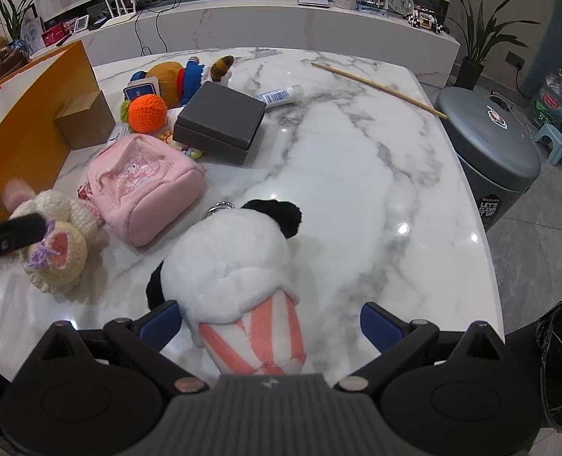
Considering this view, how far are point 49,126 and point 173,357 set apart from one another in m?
0.303

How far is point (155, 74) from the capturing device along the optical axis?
27.6 cm

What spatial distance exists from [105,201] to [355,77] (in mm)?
374

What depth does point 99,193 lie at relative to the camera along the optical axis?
7.94 inches

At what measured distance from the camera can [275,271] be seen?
0.117m

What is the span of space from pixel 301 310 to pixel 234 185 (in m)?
0.129

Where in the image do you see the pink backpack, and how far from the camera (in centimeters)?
(143, 187), 20.3 centimeters

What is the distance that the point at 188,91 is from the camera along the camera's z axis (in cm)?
28.9

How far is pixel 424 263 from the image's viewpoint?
21.9 cm

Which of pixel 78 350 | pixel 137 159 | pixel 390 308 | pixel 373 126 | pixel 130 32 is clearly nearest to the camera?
pixel 78 350

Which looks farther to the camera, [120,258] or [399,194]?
[399,194]

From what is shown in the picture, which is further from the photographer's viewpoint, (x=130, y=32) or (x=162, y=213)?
(x=130, y=32)

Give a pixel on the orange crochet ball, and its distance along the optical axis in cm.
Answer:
[146, 110], 23.1 cm

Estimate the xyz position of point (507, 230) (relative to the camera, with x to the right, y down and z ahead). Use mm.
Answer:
(775, 1, 726)

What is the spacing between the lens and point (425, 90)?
45.80 inches

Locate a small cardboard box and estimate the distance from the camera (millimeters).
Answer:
(84, 119), 252 millimeters

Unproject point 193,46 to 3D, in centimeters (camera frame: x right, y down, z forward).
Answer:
(-43.2, -92.0, 114.8)

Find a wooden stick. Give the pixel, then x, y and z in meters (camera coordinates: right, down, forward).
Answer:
[378, 89], at (0.146, -0.208, 0.366)

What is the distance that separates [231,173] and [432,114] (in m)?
0.306

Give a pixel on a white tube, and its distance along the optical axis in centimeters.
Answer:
(281,96), 30.9 centimeters

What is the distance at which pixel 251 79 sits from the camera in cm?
36.3

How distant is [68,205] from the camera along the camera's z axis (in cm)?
18.4

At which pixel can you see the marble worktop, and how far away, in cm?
(351, 166), 27.3 cm
